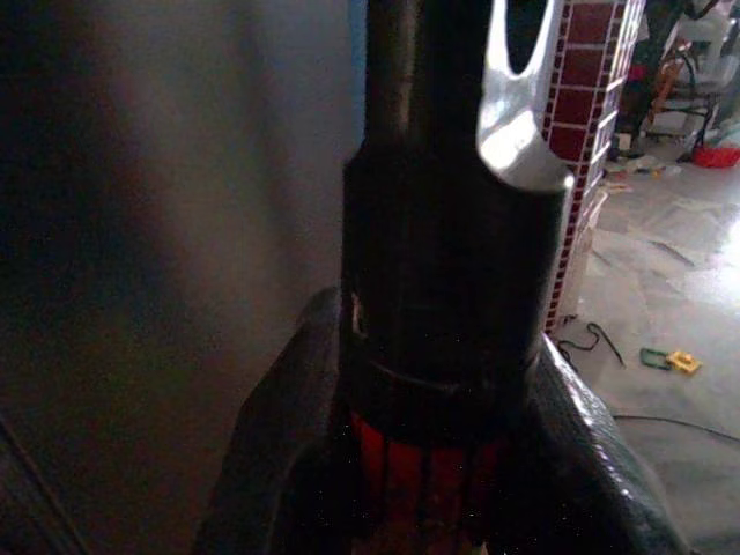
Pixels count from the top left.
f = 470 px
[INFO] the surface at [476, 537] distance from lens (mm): 65
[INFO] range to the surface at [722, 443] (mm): 998
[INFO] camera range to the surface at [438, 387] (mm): 55
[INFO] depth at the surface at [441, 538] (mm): 65
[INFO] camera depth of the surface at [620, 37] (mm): 571
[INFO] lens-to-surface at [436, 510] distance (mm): 62
